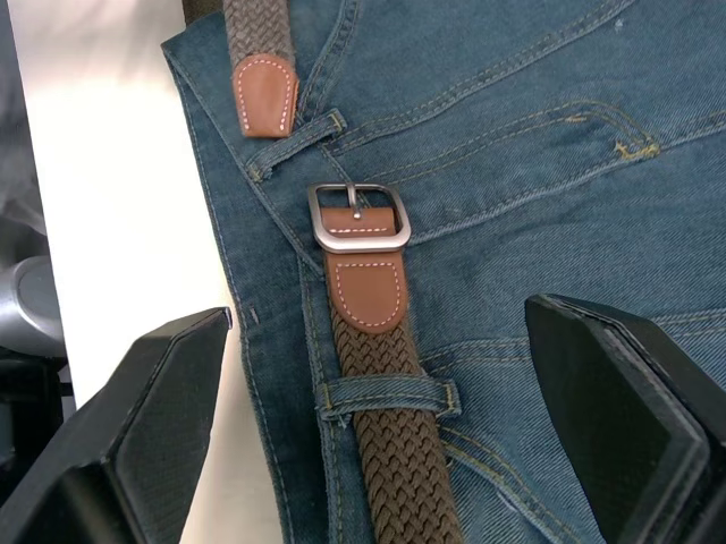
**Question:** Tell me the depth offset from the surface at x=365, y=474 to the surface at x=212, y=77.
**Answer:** Approximately 10.8 centimeters

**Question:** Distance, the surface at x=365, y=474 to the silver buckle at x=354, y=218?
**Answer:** Approximately 10.2 centimeters

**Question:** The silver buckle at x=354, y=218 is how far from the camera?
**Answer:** Approximately 19.4 centimeters

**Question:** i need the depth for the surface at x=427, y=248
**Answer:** Approximately 20.2 centimeters

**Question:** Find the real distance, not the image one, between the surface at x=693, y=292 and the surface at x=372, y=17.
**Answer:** Approximately 22.1 centimeters

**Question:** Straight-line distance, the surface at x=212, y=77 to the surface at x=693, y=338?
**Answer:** Approximately 26.7 centimeters

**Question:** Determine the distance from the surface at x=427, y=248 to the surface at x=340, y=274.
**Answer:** Approximately 4.5 centimeters

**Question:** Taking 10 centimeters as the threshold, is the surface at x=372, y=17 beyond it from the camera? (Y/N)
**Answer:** Y

